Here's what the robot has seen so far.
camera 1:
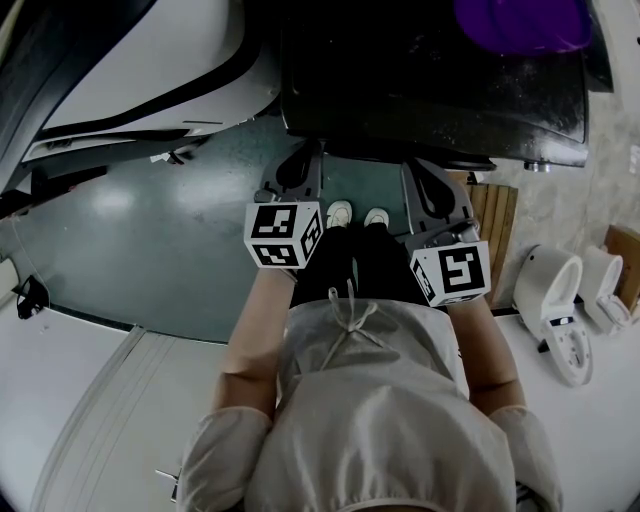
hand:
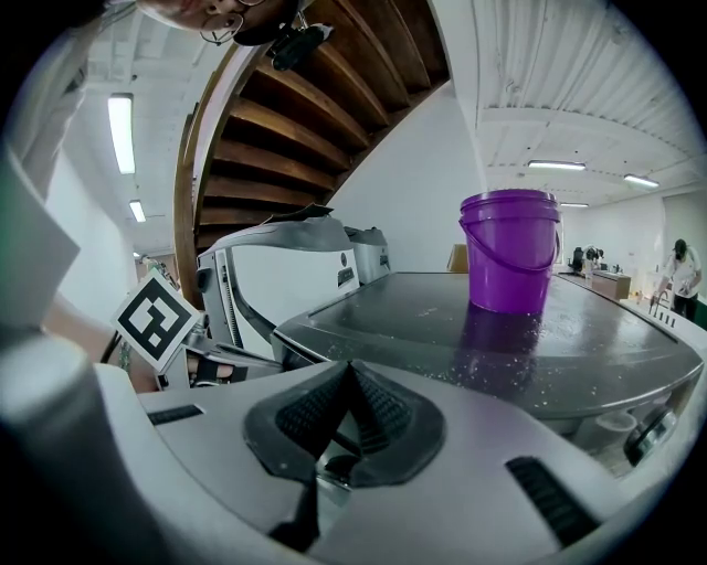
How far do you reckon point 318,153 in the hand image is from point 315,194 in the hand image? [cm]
57
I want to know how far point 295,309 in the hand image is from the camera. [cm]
46
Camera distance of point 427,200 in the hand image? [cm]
132
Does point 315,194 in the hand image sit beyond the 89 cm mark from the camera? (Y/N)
Y
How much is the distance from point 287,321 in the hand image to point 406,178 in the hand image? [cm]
157
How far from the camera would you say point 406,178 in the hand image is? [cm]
133
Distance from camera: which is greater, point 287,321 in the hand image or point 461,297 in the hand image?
point 461,297 in the hand image
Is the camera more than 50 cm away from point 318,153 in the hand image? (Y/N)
Y
